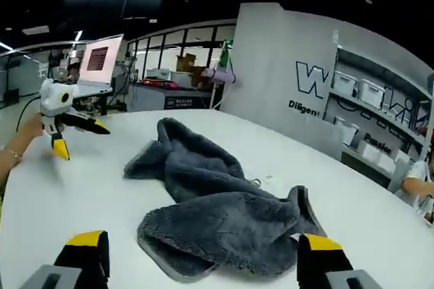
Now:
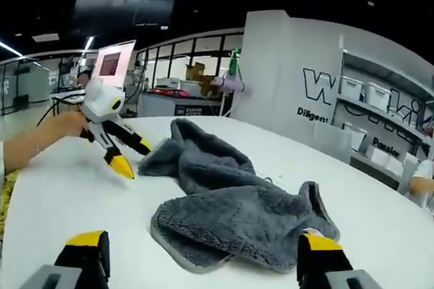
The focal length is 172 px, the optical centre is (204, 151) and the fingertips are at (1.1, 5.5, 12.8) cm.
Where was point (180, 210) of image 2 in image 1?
[165, 220]
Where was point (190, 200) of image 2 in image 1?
[175, 210]
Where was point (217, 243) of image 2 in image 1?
[203, 255]
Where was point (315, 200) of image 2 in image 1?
[304, 205]
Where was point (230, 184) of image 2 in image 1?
[217, 190]
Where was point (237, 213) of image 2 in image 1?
[222, 224]
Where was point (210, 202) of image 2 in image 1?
[196, 212]
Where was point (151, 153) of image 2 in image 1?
[137, 157]
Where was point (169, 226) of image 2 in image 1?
[155, 237]
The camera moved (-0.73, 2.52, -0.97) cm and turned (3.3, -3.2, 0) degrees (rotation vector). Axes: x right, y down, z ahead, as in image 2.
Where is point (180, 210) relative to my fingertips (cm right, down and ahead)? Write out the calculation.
Match in image 1: (165, 220)
Lens distortion: too large to triangulate
Depth by eye ≈ 20.8 cm
Right of the camera ≈ -3.0 cm
Down from the camera ≈ 7.4 cm
Offset = (right, down, depth) − fingertips = (-3.0, 7.4, 20.8) − (1.1, 5.5, 12.8) = (-4.1, 1.9, 8.0) cm
Would closing now pinch that exact spot? no
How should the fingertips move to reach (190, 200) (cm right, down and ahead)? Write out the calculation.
Match in image 1: (175, 210)
Lens distortion: too large to triangulate
Depth by eye ≈ 22.0 cm
Right of the camera ≈ -1.9 cm
Down from the camera ≈ 6.4 cm
Offset = (right, down, depth) − fingertips = (-1.9, 6.4, 22.0) − (1.1, 5.5, 12.8) = (-3.0, 0.9, 9.2) cm
Would closing now pinch that exact spot? no
